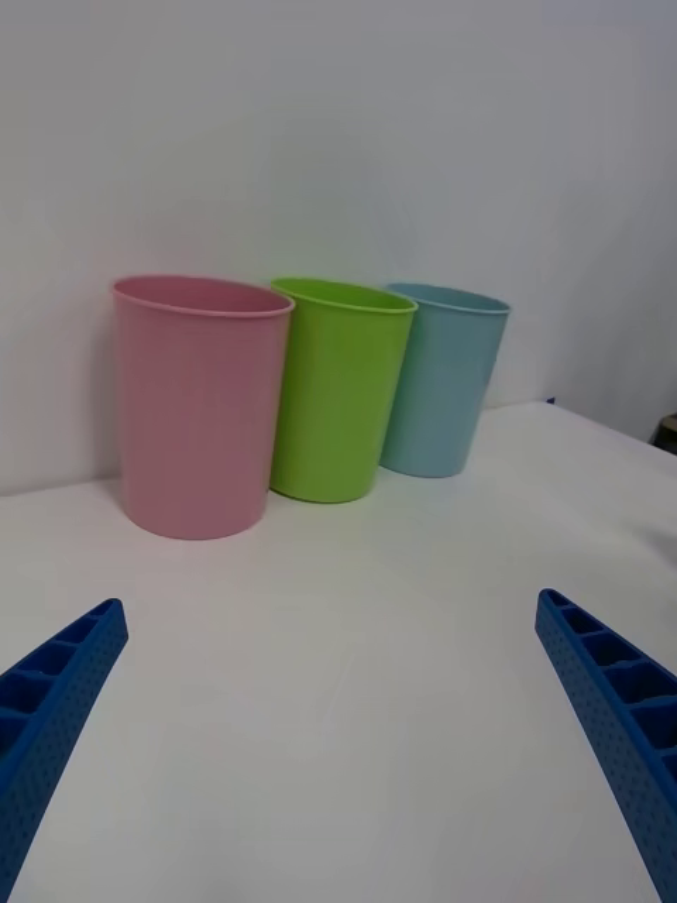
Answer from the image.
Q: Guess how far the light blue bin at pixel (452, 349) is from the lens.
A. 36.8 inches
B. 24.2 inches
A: B
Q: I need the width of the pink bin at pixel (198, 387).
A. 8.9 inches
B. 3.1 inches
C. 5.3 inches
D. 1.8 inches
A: C
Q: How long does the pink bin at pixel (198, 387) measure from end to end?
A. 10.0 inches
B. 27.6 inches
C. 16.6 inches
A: A
